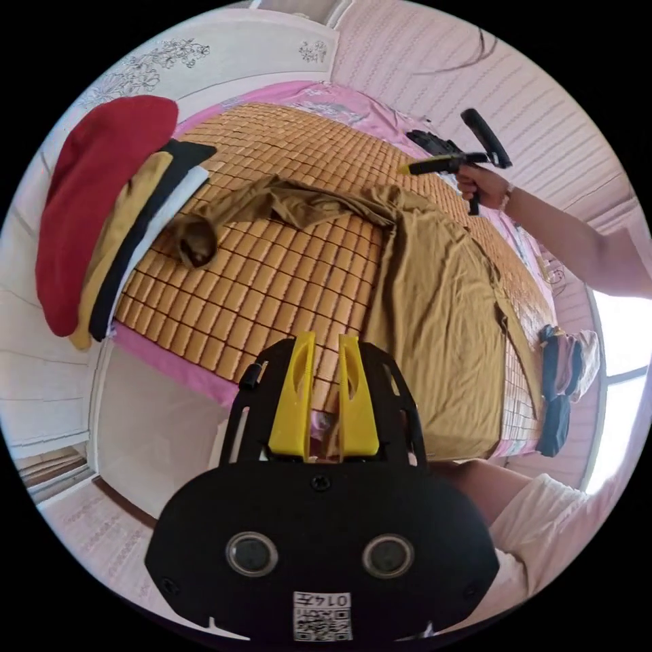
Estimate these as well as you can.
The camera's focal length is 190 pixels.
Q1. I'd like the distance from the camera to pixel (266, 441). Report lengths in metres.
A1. 0.061

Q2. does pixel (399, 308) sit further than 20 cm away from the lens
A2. Yes.

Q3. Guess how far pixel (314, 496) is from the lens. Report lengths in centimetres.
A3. 4.2

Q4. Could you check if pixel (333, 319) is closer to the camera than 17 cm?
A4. No.

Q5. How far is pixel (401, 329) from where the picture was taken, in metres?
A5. 0.328

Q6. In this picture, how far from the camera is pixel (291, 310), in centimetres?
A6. 28.6

